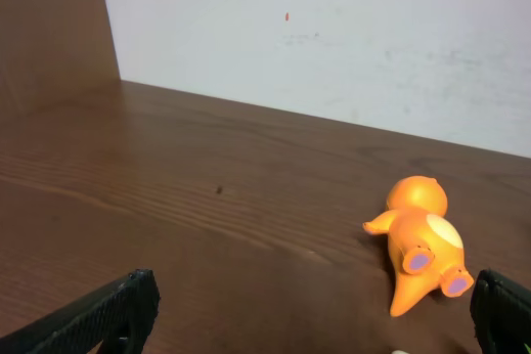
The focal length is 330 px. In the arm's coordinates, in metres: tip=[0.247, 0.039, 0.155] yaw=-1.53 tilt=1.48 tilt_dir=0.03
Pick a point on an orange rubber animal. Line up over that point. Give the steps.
Orange rubber animal: pixel (426, 247)
Going straight down, the gripper lands: below the picture
Error right in the picture ≈ 0.108 m
Error up in the picture ≈ 0.134 m
Picture right, in the arm's axes = (cos(yaw), sin(yaw)) = (cos(-1.53), sin(-1.53)) = (0.041, -0.999)
Picture up, in the arm's axes = (-sin(yaw), cos(yaw)) = (0.999, 0.041)
Move = error right × picture right + error up × picture up = 0.108 × (0.041, -0.999) + 0.134 × (0.999, 0.041) = (0.138, -0.102) m
Goal = tip + move = (0.247, 0.039) + (0.138, -0.102) = (0.385, -0.063) m
Length of the move = √(0.138² + (-0.102)²) = 0.172 m
Lined up to begin with (within 0.02 m)? 0.172 ≥ 0.02, so no
